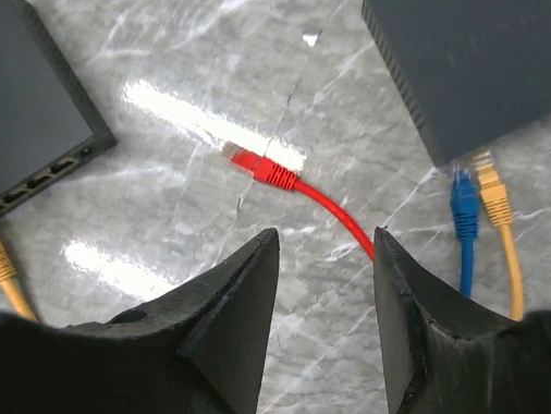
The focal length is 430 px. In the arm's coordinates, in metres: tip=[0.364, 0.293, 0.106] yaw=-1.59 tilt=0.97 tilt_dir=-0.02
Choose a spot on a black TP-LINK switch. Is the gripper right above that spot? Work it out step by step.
Black TP-LINK switch: pixel (44, 129)
Spot straight below the gripper: (332, 236)
Offset right in the image ≈ -0.147 m
Offset up in the image ≈ 0.054 m
Image right, in the arm's axes = (cos(yaw), sin(yaw)) = (cos(-1.59), sin(-1.59)) = (-0.019, -1.000)
Image up, in the arm's axes = (-sin(yaw), cos(yaw)) = (1.000, -0.019)
Move = offset right * image right + offset up * image up = -0.147 * (-0.019, -1.000) + 0.054 * (1.000, -0.019) = (0.057, 0.146) m
Goal = tip + move = (0.364, 0.293) + (0.057, 0.146) = (0.421, 0.439) m
Length of the move = sqrt(0.057^2 + 0.146^2) = 0.157 m
Lined up (within 0.02 m)? 0.157 >= 0.02, so no
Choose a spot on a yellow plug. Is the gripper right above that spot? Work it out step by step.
Yellow plug: pixel (5, 271)
Spot straight below the gripper: (332, 236)
Offset right in the image ≈ -0.175 m
Offset up in the image ≈ -0.019 m
Image right, in the arm's axes = (cos(yaw), sin(yaw)) = (cos(-1.59), sin(-1.59)) = (-0.019, -1.000)
Image up, in the arm's axes = (-sin(yaw), cos(yaw)) = (1.000, -0.019)
Move = offset right * image right + offset up * image up = -0.175 * (-0.019, -1.000) + (-0.019) * (1.000, -0.019) = (-0.016, 0.175) m
Goal = tip + move = (0.364, 0.293) + (-0.016, 0.175) = (0.348, 0.468) m
Length of the move = sqrt((-0.016)^2 + 0.175^2) = 0.176 m
Lined up (within 0.02 m)? 0.176 >= 0.02, so no
